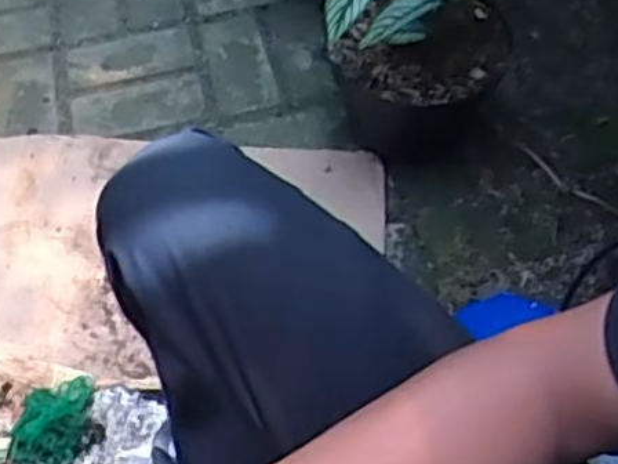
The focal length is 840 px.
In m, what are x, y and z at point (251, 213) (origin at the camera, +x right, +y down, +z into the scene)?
(-0.033, -0.011, 0.473)

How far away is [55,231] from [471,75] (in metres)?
0.54

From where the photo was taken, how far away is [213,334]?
0.46 m

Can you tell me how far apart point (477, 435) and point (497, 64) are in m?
0.65

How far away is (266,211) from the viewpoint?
480 millimetres

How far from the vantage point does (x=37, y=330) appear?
0.95m

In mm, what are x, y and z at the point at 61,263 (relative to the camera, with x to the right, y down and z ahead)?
(-301, 38, 1006)

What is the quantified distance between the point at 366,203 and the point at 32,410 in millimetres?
465

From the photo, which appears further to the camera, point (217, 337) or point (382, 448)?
point (217, 337)

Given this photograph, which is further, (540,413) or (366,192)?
(366,192)

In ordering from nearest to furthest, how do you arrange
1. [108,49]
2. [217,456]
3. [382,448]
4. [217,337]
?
1. [382,448]
2. [217,337]
3. [217,456]
4. [108,49]

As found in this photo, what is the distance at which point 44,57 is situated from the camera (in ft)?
3.97

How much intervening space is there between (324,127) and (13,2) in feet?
1.89

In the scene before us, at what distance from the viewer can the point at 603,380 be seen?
0.42 metres

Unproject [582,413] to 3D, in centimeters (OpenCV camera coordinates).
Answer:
(13.5, 8.9, 42.7)

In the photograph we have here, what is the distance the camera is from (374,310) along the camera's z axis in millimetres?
489

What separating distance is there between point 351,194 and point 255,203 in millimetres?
595

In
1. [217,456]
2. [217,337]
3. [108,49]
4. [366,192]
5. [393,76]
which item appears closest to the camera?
[217,337]

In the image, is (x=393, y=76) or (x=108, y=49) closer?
(x=393, y=76)

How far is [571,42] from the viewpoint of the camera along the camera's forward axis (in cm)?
119.6

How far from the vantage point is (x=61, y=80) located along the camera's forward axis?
3.866ft

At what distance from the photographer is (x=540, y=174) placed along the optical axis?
1.08 m
